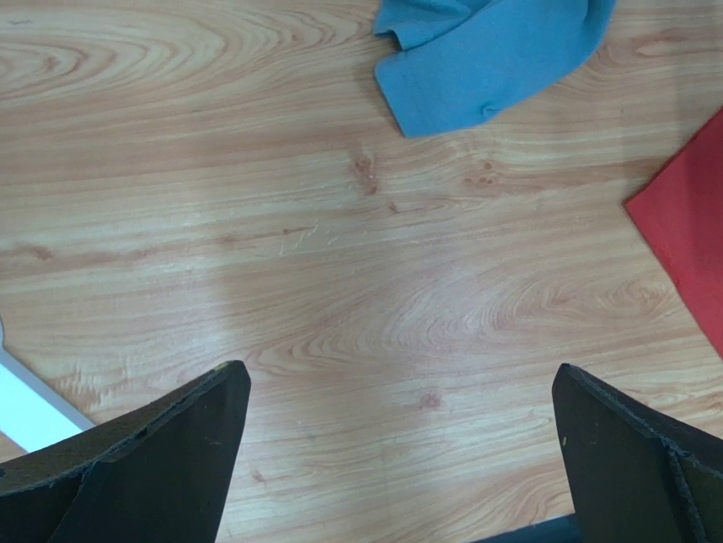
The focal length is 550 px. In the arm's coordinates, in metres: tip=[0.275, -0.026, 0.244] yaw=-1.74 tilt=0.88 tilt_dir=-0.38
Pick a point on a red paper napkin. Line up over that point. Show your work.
Red paper napkin: at (704, 217)
Going straight down, the gripper lands at: (321, 328)
Error right in the image ≈ 0.312 m
Error up in the image ≈ 0.089 m
Image right, in the arm's axes = (cos(yaw), sin(yaw)) = (cos(-1.74), sin(-1.74)) = (-0.168, -0.986)
Image up, in the arm's axes = (-sin(yaw), cos(yaw)) = (0.986, -0.168)
Move = error right × image right + error up × image up = 0.312 × (-0.168, -0.986) + 0.089 × (0.986, -0.168) = (0.035, -0.323) m
New position = tip + move = (0.275, -0.026) + (0.035, -0.323) = (0.310, -0.349) m
Length of the move = √(0.035² + (-0.323)²) = 0.325 m
Lined up before moving (within 0.02 m)? 0.325 ≥ 0.02, so no
